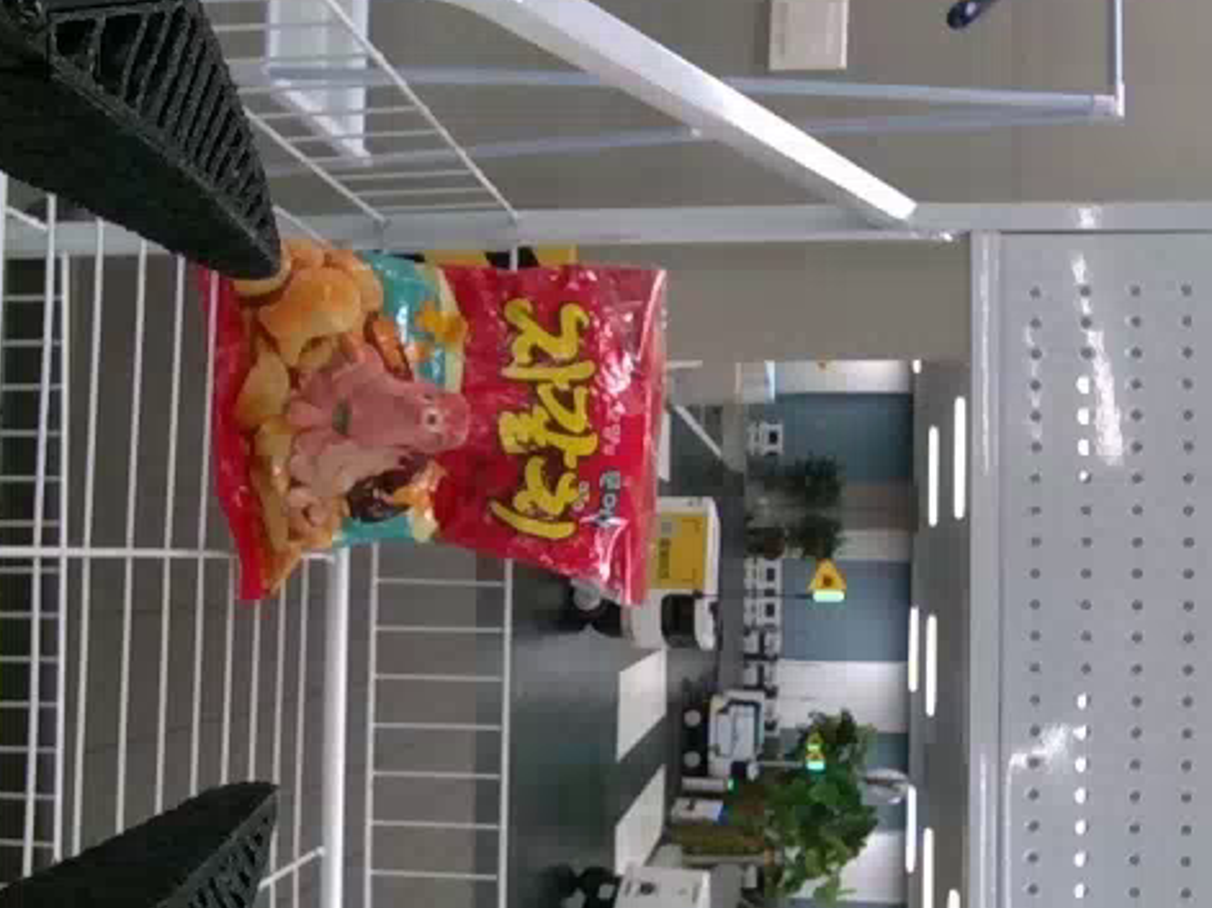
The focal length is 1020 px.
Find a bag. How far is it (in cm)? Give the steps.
Location: (400, 397)
Edges: (213, 420), (656, 423)
Size in pixels = √((656 − 213)² + (423 − 420)²) = 443 px
Actual size ≈ 20.9 cm
Distance from the camera = focal length × actual size / size in pixels = 1020 × 20.9 / 443 = 48.1 cm
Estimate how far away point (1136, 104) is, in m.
1.464
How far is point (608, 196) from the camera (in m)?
1.580
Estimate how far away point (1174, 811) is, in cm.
50.4
